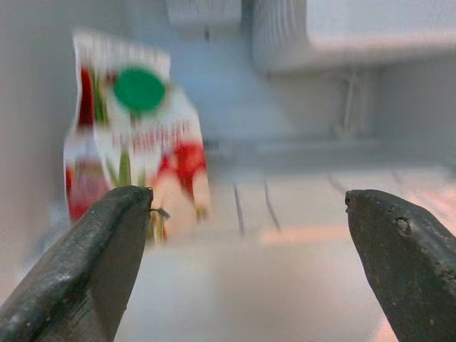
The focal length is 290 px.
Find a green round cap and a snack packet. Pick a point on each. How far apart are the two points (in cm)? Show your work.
Green round cap: pixel (140, 90), depth ≈ 16.5 cm
Snack packet: pixel (135, 132), depth ≈ 16.4 cm
Offset in the image plane ≈ 2.4 cm
Depth offset = 16.5 - 16.4 = 0.1 cm
Total distance = √(offset in the image plane² + depth offset²) = √(2.4² + 0.1²) = 2.4 cm
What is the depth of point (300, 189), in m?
0.265
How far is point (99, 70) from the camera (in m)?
0.152
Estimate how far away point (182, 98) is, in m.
0.178
